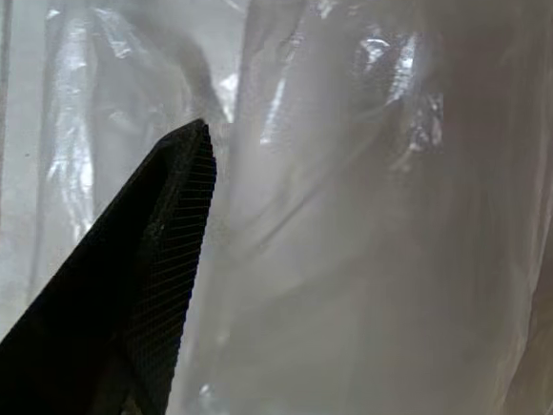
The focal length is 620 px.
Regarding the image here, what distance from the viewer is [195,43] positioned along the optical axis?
0.895ft

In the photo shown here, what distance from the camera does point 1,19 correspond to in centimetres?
29.7

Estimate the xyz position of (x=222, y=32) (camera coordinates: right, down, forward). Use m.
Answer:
(-0.022, -0.075, 0.267)

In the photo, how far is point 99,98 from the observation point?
29.9cm

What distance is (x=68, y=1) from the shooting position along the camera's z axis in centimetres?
28.6

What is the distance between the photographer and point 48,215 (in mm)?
325

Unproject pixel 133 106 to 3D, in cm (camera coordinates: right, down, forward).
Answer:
(-6.3, -4.6, 29.1)

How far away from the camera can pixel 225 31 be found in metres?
0.27

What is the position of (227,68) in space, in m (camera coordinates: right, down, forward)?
(-0.021, -0.060, 0.270)

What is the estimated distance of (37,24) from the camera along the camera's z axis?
11.54 inches

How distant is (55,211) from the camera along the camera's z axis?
1.061 ft

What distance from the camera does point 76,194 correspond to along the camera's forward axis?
317mm
